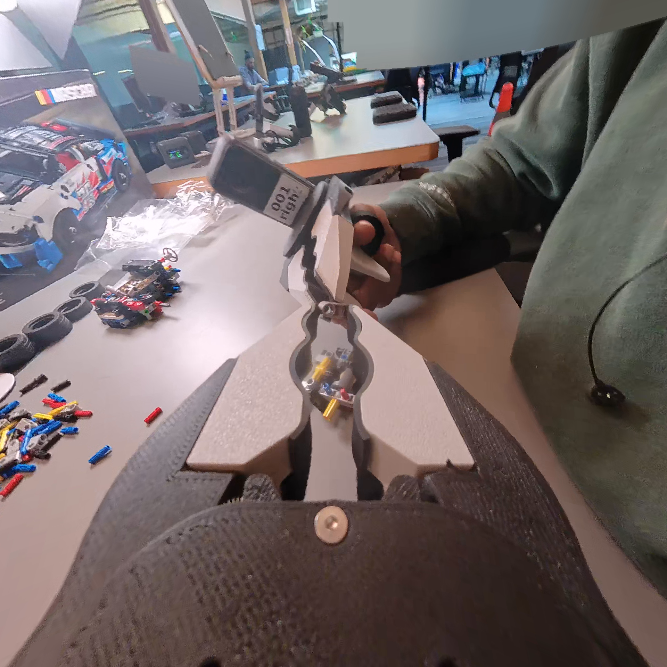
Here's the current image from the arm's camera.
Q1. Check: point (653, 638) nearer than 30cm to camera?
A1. yes

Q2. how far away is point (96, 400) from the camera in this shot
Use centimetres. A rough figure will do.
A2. ~28cm

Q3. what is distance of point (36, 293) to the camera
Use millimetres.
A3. ~476mm

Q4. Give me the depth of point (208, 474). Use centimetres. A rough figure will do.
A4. ~6cm

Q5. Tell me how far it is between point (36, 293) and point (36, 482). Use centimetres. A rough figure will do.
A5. ~41cm

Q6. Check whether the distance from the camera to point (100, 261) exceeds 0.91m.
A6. no

